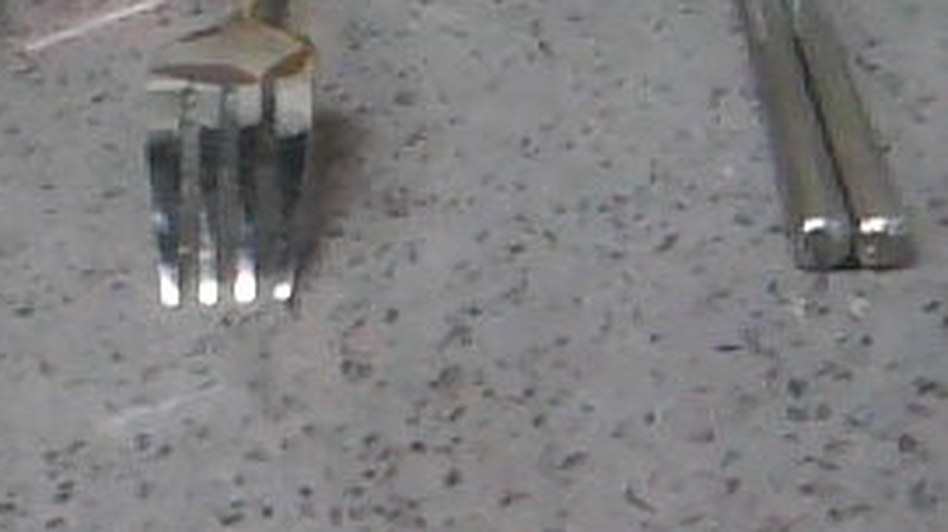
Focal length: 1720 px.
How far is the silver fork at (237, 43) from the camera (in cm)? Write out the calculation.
Physical span ≈ 1.9 cm
Edges: (176, 43), (309, 43)
Span in the image = 309 - 176 = 133 px
Distance from the camera = focal length * physical span / span in the image = 1720 * 1.9 / 133 = 24.6 cm
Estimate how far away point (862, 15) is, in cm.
27.4
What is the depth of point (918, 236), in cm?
22.6
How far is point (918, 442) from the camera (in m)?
0.194
